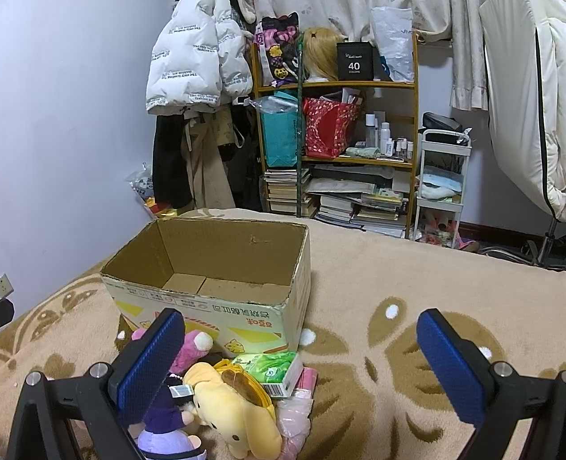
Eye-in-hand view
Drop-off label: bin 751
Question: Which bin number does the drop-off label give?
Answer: The label gives bin 751.

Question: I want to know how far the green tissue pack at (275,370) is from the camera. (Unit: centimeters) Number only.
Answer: 23.4

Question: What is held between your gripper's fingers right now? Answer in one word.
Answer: Nothing

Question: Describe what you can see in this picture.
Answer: An open cardboard box sits on a patterned beige blanket beside plush toys and a few packets, with a cluttered shelf, hanging clothes and a small white cart behind.

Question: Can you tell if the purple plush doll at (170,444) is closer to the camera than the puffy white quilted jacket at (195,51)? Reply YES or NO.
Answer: YES

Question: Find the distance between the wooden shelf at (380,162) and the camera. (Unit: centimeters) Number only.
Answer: 103.3

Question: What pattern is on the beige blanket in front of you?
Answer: Brown floral and leaf shapes

